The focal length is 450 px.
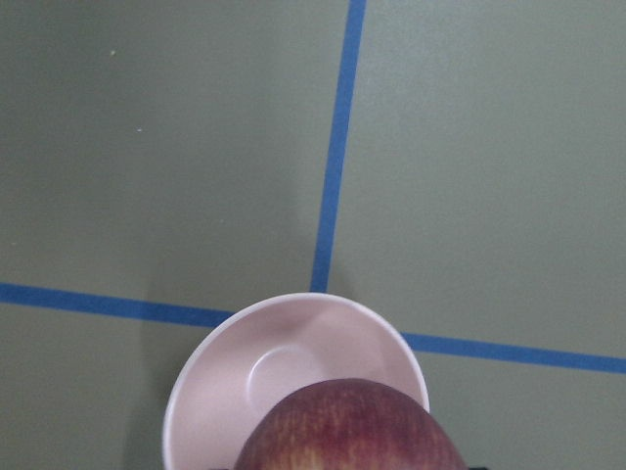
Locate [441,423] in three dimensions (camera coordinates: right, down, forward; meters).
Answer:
(0.079, 0.114, 0.278)

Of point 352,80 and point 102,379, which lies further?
point 352,80

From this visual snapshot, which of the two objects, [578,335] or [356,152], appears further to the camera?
[578,335]

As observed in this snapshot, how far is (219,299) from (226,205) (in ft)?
0.17

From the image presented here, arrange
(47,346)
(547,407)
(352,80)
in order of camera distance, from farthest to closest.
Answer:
(547,407), (352,80), (47,346)

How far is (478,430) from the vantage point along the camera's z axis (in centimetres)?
28.1

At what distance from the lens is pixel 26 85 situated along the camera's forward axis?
0.24 m

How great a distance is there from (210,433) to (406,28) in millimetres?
253

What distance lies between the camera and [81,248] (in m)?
0.24

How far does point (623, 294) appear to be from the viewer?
301 millimetres

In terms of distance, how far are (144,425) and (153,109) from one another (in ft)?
0.57

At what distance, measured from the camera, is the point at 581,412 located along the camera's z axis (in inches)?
11.58

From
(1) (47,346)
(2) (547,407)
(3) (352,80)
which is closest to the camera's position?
(1) (47,346)

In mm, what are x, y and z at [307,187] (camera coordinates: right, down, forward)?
(-3, -29, 264)

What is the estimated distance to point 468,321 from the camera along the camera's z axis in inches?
11.06

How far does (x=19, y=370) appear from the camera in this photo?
239 millimetres

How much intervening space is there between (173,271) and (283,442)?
0.13 metres

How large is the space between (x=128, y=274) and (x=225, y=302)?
0.178 ft

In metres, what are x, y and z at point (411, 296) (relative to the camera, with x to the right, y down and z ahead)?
(0.059, 0.036, 0.275)

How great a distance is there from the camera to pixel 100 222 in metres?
0.25

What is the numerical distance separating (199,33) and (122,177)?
0.300ft

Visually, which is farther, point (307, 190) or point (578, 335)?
point (578, 335)

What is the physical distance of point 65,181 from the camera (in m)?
0.24
